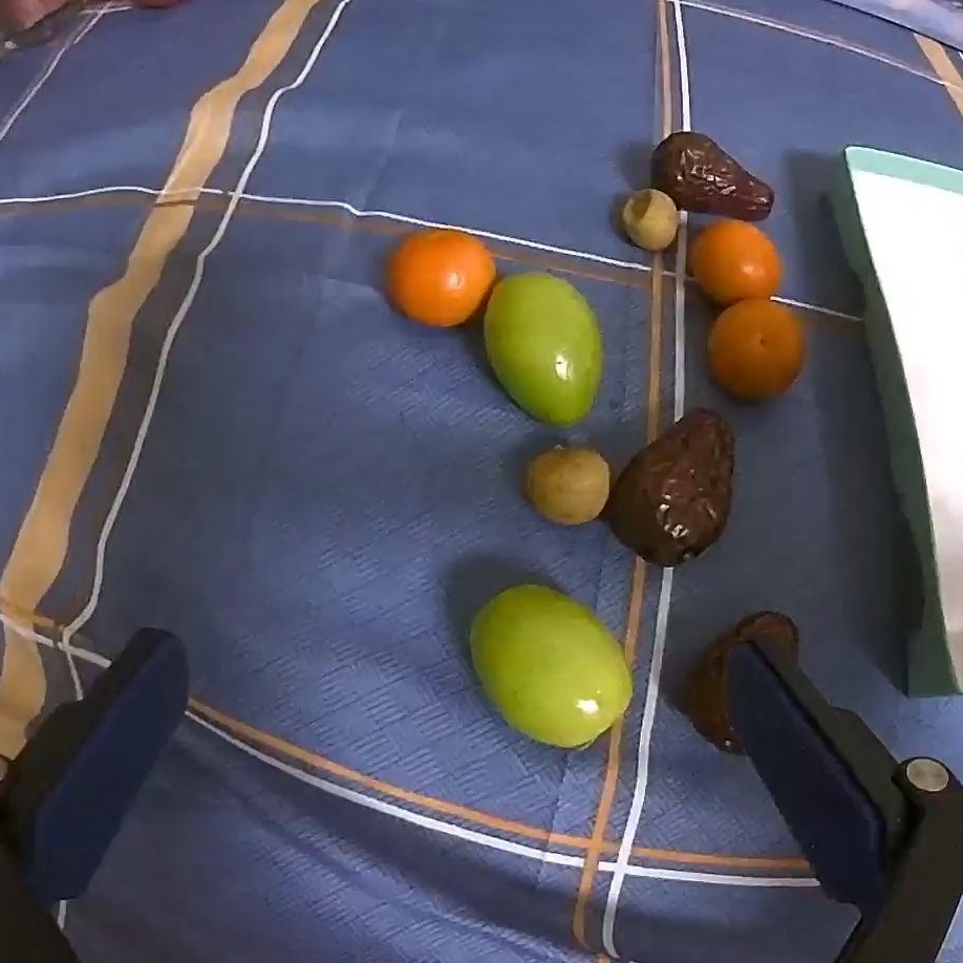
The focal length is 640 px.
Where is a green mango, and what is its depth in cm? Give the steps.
Position in the image: (541, 324)
Edge pixels: (543, 273), (543, 422)
Size in the image = 422 - 273 = 149 px
Actual size ≈ 4.9 cm
Depth = focal length × actual size / size in the image = 640 × 4.9 / 149 = 21.0 cm
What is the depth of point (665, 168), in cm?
22.7
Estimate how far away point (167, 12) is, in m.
0.350
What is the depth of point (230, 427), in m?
0.223
